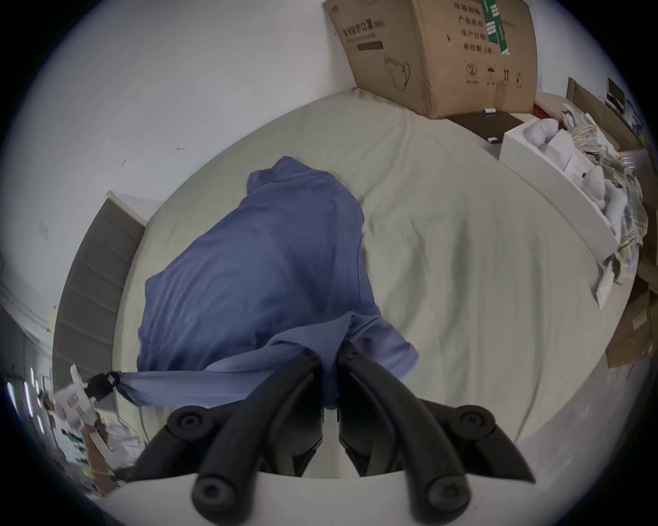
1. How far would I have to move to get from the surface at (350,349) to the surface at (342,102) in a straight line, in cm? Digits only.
82.0
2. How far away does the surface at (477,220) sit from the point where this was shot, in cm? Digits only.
21.2
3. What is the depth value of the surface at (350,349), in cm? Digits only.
9.5
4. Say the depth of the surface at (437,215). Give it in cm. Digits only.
23.7
